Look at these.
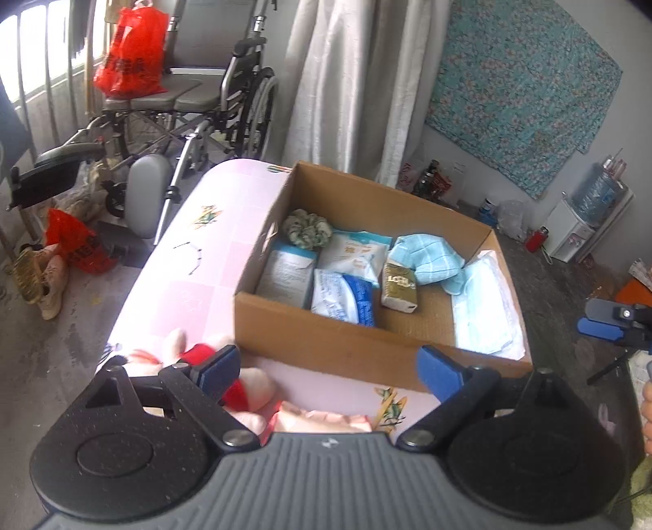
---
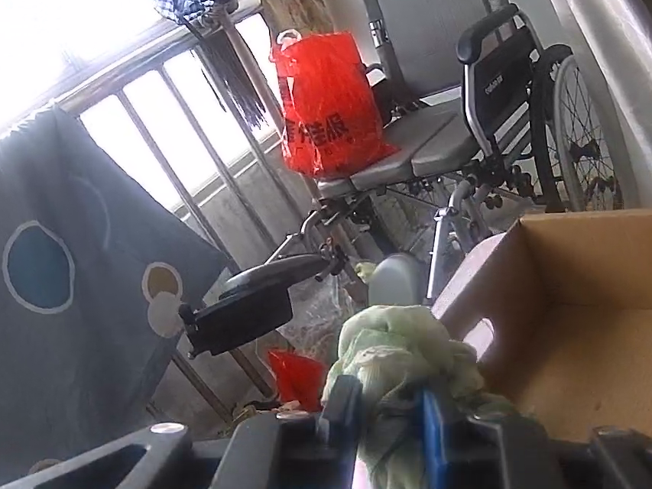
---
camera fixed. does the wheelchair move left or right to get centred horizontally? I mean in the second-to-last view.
right
